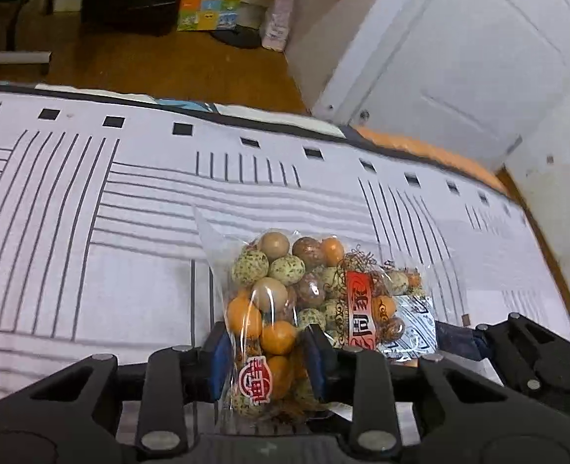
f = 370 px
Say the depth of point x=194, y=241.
211 millimeters
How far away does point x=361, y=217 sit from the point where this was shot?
277 millimeters
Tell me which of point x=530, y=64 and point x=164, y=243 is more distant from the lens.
point x=530, y=64
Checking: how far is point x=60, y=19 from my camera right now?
1055 millimeters
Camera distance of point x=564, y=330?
313 millimeters
